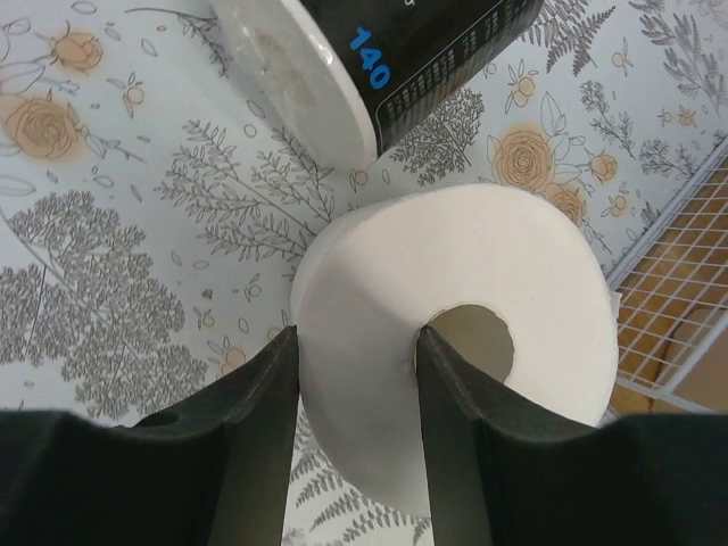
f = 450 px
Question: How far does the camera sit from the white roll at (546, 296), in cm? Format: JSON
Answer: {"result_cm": 14.5}

